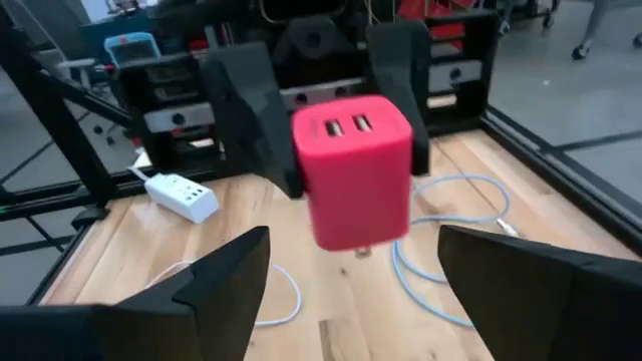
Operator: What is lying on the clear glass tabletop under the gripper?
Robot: The tabletop is wooden, not glass; cables and a white adapter lie on it.
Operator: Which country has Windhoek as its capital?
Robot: Windhoek is the capital of Namibia.
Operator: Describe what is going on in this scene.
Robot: A black gripper holds a bright red, rounded cube that looks like a plug-in charger above a wooden work surface. Thin blue and white cables and a white power adapter lie on the surface. Behind it are a black metal frame and a grey floor.
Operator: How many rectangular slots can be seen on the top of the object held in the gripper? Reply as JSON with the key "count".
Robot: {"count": 2}
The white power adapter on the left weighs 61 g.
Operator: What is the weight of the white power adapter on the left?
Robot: 61 g
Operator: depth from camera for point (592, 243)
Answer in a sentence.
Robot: The camera sees point (592, 243) at a depth of 37.8 centimetres.
